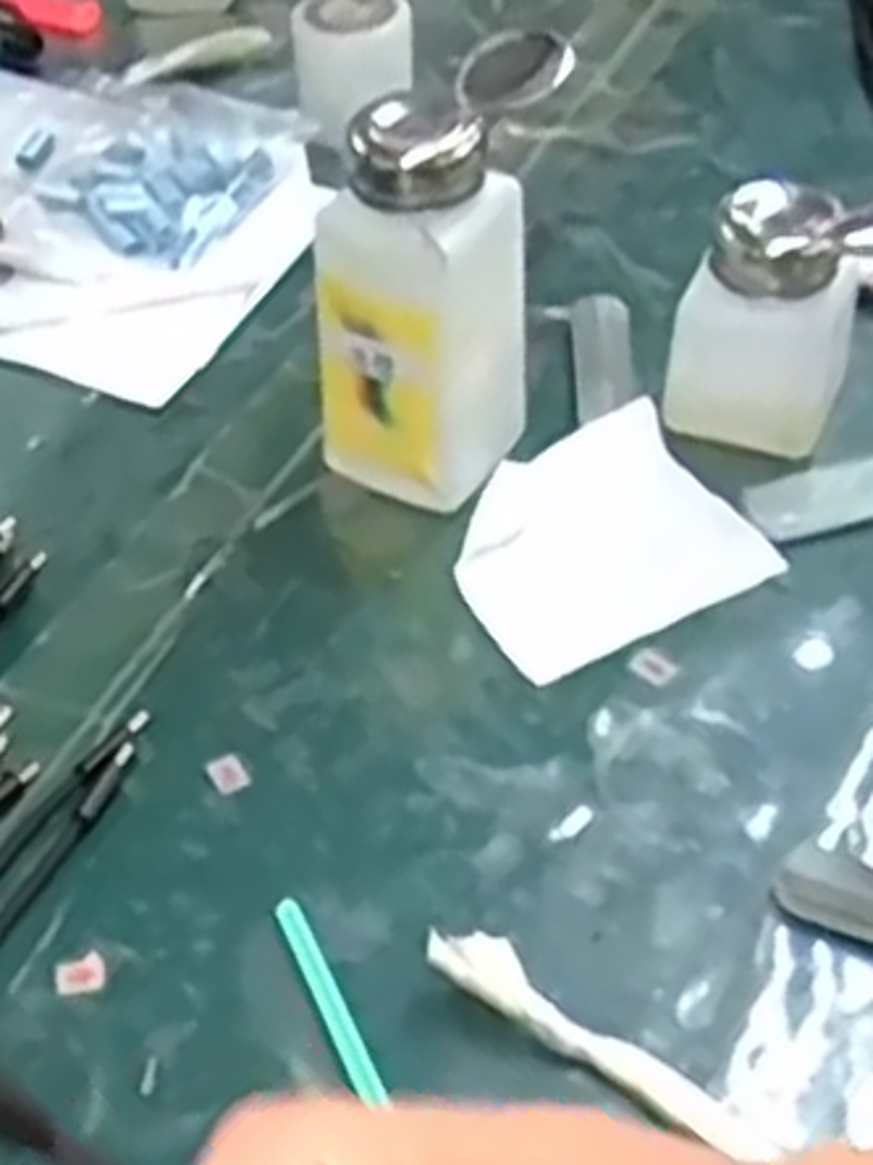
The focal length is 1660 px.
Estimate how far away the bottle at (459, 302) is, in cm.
52.0
